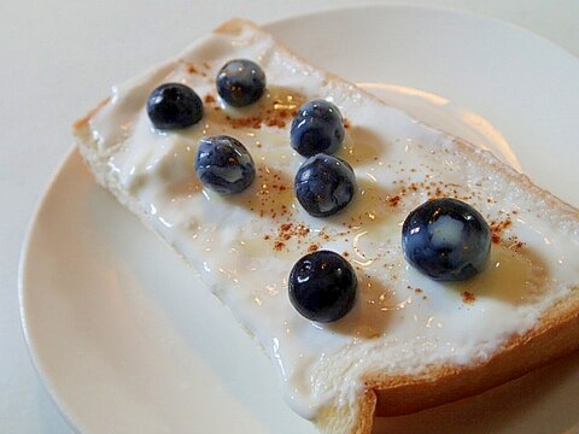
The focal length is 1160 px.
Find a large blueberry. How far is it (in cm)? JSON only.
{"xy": [446, 240], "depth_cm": 21.7}
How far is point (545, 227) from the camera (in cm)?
23.1
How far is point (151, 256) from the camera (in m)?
0.272
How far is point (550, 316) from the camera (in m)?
0.220
